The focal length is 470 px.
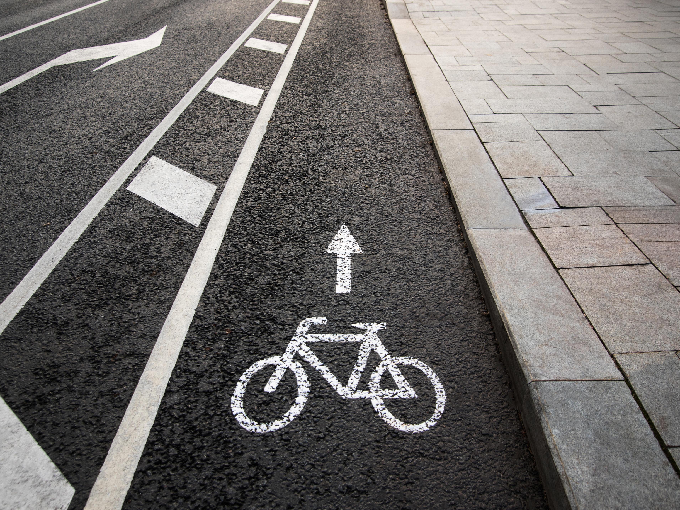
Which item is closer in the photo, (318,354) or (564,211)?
(318,354)

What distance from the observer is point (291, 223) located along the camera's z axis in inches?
167

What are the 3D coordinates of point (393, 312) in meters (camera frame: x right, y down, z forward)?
(0.38, 0.40, 3.29)

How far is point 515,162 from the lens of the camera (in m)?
4.80

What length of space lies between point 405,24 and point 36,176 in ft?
25.1

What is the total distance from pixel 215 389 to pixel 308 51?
24.5 ft

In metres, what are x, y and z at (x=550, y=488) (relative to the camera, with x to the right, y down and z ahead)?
(1.01, 1.12, 2.26)

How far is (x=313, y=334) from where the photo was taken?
3120mm

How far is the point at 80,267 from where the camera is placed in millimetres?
3774

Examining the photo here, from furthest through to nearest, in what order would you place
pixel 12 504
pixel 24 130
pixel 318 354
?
pixel 24 130
pixel 318 354
pixel 12 504

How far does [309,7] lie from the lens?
11903mm

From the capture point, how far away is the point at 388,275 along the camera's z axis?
362 centimetres

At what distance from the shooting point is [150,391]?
2804mm

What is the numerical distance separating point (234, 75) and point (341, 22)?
13.6ft

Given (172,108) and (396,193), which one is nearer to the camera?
(396,193)

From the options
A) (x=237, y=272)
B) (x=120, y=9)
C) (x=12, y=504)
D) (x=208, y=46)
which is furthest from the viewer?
(x=120, y=9)

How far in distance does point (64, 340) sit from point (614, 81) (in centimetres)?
737

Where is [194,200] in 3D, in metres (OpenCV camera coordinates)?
(-1.40, -0.52, 4.57)

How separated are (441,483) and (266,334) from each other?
141 cm

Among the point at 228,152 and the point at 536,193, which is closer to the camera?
the point at 536,193

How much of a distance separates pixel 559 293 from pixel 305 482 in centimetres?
207

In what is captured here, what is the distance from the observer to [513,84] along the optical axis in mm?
6684

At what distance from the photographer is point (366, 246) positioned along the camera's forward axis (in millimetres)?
3913
